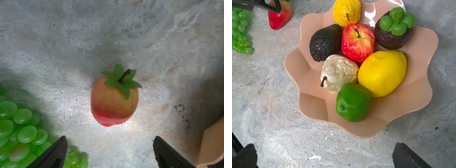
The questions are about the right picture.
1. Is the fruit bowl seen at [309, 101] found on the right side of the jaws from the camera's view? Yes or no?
No
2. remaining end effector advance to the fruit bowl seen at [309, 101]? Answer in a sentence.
The forward offset of the fruit bowl seen at [309, 101] from the gripper's fingertips along the gripper's pointing direction is 14.4 centimeters.
